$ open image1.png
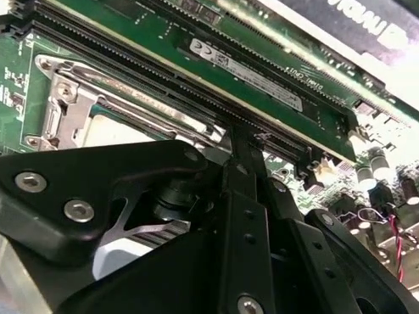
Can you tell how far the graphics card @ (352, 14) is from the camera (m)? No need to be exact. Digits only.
0.05
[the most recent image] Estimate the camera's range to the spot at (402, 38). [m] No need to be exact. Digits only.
0.06
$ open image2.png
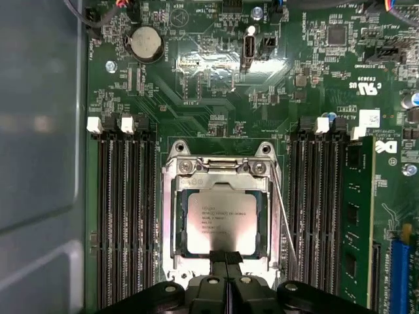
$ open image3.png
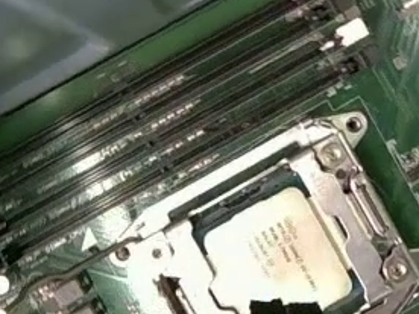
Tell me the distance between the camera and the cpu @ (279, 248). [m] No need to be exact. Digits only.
0.21
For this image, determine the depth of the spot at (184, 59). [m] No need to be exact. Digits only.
0.21
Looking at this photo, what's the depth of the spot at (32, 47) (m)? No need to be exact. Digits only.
0.17
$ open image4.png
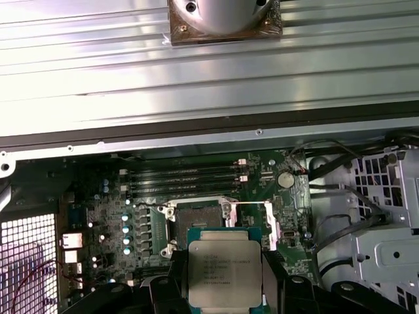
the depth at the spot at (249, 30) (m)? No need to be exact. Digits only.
0.36
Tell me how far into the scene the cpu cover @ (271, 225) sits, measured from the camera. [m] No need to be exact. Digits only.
0.32
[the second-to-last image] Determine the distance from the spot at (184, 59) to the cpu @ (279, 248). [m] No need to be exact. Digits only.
0.07
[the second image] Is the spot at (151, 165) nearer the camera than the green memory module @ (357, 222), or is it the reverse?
green memory module @ (357, 222)
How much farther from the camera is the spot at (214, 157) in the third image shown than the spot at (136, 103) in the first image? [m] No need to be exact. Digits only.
0.06
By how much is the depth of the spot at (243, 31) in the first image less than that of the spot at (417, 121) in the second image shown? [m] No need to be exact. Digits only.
0.03
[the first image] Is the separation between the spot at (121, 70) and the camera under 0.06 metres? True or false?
False.
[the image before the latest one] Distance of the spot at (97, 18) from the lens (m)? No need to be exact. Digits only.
0.16
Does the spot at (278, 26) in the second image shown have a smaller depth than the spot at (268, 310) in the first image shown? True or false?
False.
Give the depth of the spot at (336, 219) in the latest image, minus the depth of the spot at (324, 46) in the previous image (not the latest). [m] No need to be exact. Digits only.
0.13
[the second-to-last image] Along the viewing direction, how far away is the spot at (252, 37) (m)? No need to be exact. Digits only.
0.21
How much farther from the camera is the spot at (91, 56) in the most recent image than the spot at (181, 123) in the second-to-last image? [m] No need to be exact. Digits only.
0.16
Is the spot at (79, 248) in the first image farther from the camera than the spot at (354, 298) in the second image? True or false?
False.
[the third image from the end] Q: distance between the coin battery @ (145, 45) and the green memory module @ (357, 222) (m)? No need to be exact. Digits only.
0.17
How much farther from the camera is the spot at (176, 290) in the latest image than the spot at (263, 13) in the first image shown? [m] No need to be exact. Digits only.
0.04
